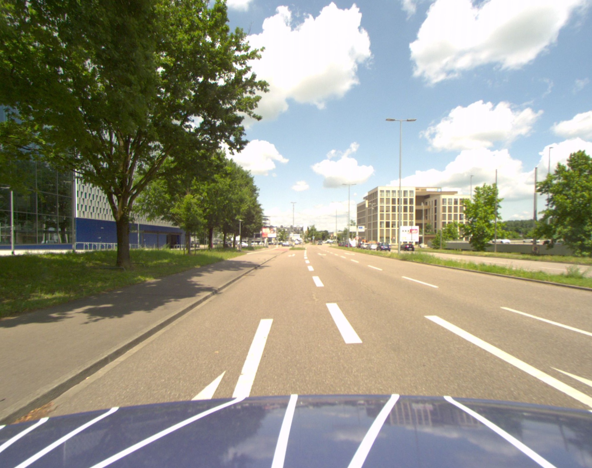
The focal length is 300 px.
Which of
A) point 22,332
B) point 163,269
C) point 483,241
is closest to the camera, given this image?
point 22,332

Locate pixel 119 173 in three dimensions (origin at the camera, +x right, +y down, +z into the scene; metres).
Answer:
(-8.02, -2.70, 13.60)

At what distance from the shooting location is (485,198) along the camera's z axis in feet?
151

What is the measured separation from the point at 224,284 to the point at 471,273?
10930 millimetres

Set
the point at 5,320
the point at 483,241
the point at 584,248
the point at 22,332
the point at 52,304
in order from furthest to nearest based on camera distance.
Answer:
1. the point at 483,241
2. the point at 584,248
3. the point at 52,304
4. the point at 5,320
5. the point at 22,332

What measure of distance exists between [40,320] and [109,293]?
3.00 metres

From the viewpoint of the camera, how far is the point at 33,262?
13.6 m

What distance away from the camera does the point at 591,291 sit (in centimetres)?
823

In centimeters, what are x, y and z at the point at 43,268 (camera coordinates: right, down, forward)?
(-1076, 148, 1263)

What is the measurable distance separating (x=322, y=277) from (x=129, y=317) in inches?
350

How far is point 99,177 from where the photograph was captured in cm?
1291

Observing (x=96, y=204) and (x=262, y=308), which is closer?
(x=262, y=308)

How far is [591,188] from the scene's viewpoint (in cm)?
2779

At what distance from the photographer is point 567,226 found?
28972 mm

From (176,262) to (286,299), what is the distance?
12.9 metres

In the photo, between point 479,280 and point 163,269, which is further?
point 163,269

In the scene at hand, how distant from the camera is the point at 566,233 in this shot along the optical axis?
2889 centimetres

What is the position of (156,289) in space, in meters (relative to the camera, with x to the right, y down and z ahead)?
(-4.80, 1.90, 10.17)

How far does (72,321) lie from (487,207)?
50103mm

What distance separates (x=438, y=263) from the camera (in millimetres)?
17143

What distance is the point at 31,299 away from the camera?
802cm

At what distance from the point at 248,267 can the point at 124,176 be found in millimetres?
8564

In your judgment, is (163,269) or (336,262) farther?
(336,262)
